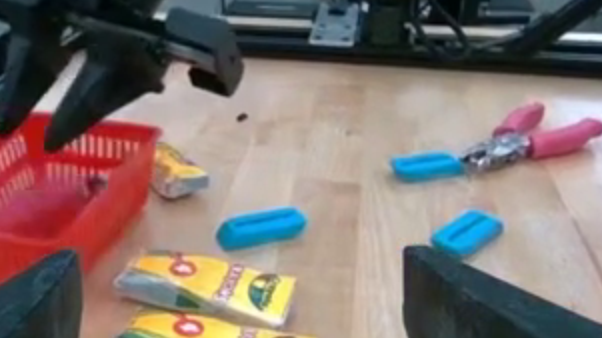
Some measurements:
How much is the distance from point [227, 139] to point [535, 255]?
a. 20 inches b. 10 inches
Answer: b.
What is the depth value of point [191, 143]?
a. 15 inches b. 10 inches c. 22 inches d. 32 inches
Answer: c.
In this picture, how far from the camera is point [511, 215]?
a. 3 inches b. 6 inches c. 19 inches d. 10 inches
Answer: c.
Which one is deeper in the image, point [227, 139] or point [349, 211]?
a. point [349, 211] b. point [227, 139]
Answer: b.
